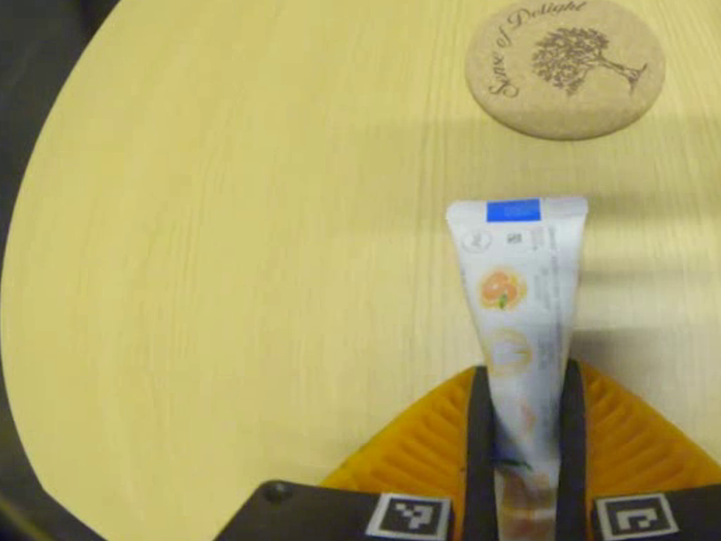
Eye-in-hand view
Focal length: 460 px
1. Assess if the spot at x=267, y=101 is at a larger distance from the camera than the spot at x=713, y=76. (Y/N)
Y
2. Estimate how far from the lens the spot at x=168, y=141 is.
27.8 cm
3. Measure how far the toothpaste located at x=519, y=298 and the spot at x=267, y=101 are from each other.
20.9 cm
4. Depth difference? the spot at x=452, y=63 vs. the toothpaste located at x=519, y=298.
9.8 cm
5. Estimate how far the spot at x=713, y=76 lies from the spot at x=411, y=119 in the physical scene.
15.3 cm
